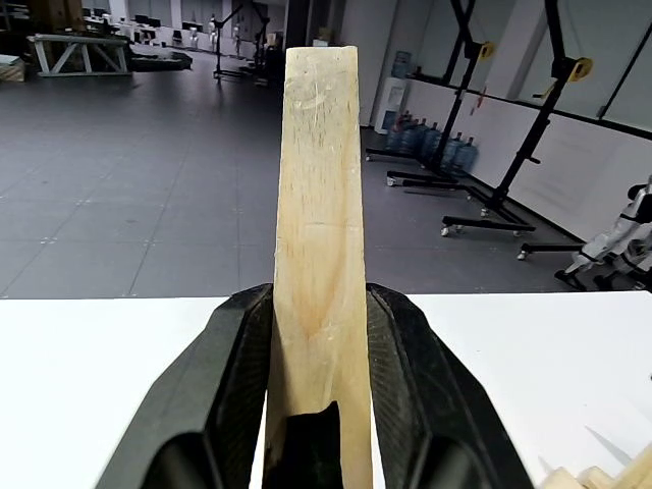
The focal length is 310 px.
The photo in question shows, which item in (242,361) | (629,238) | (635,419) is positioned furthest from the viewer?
(629,238)

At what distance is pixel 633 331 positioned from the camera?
564 millimetres

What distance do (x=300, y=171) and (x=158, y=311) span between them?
0.399 meters

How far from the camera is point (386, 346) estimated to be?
2.81 inches

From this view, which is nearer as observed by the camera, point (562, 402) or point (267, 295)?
point (267, 295)

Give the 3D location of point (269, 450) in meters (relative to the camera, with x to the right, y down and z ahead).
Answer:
(-0.014, 0.046, 0.078)

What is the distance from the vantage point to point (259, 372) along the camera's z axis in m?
0.076

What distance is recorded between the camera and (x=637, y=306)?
64.2 centimetres

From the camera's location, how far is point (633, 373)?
475 mm

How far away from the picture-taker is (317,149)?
10.7 centimetres

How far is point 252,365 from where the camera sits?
7.1 cm

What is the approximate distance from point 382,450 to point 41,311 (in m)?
0.493

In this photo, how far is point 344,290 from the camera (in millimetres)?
91

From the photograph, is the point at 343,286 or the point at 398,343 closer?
the point at 398,343

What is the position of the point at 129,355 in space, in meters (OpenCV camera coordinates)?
(-0.229, 0.103, 0.363)

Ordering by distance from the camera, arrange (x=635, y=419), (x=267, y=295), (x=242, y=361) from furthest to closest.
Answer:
(x=635, y=419) → (x=267, y=295) → (x=242, y=361)

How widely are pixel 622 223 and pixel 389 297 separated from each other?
7.454 ft

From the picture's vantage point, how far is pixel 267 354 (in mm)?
83

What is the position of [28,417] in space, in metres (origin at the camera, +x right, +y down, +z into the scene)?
(-0.285, 0.144, 0.290)

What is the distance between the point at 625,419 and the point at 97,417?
630 mm

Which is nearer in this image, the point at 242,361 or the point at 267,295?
the point at 242,361

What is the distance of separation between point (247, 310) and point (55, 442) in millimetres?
340

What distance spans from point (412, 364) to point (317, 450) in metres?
0.037
